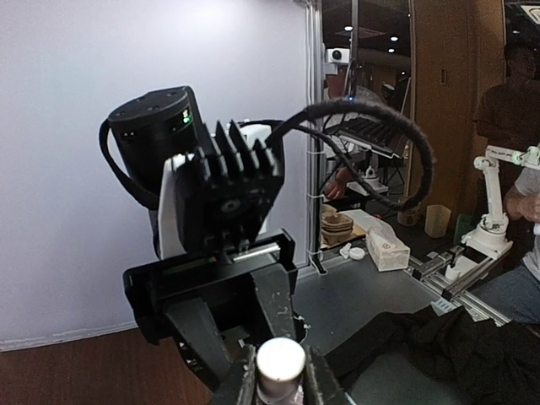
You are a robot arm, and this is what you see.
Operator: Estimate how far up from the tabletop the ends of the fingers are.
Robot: Around 39 cm
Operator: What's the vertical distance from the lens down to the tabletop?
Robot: Around 48 cm
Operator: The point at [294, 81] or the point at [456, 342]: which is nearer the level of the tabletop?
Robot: The point at [456, 342]
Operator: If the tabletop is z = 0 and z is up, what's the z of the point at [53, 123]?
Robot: Around 49 cm
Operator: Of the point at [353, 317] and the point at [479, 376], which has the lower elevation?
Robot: The point at [353, 317]
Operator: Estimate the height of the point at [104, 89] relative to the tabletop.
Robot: Around 53 cm
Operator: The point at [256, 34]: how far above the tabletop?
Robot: Around 62 cm
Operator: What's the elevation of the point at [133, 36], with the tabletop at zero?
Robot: Around 63 cm
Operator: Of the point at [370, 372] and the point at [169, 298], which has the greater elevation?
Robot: The point at [169, 298]
